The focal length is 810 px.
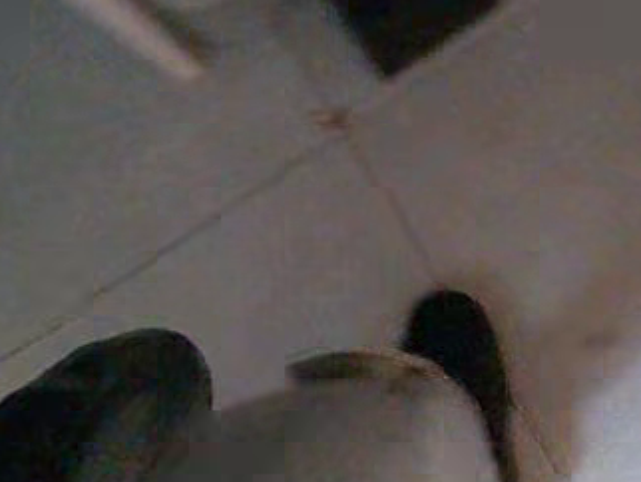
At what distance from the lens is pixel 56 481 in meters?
0.07

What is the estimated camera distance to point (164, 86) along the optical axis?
2.138 ft

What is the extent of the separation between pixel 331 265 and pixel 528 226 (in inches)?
6.01

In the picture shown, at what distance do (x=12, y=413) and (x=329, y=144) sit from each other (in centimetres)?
55.5

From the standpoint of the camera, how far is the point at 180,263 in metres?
0.65

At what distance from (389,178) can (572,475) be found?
26.3cm

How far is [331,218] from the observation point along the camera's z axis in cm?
62.4

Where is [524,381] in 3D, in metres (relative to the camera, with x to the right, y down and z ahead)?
(0.153, 0.105, 0.591)

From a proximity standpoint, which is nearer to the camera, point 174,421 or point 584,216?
point 174,421

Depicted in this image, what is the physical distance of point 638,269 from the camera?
1.883 feet

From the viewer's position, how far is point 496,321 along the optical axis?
1.955 ft

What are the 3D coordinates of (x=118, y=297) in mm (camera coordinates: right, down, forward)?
(-157, 45, 656)

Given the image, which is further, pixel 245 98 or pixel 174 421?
pixel 245 98

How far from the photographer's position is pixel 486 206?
598 mm

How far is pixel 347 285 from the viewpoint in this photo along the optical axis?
620 millimetres

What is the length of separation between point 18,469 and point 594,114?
1.875 feet

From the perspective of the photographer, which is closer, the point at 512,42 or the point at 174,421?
the point at 174,421

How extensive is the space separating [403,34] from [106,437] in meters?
0.56

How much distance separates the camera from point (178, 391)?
97 mm

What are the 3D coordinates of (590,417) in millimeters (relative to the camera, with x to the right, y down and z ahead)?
(201, 131, 580)

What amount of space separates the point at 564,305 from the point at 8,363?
442 millimetres
